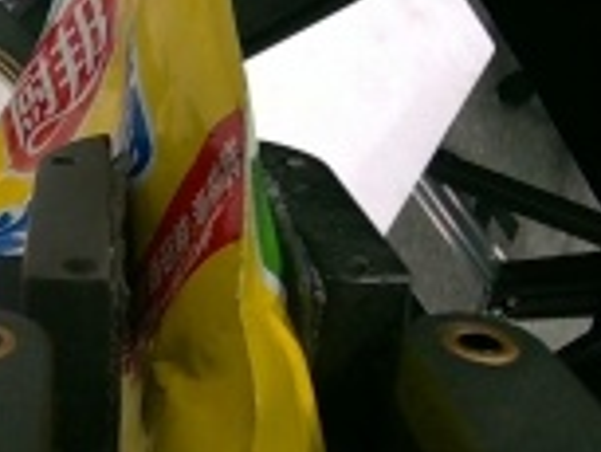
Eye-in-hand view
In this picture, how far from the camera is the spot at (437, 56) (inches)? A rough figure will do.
18 in
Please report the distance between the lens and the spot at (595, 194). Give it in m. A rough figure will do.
1.55 m
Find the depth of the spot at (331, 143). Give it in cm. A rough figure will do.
39 cm
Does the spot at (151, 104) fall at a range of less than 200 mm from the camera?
yes
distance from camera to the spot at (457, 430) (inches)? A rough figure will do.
3 in
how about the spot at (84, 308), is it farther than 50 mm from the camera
yes
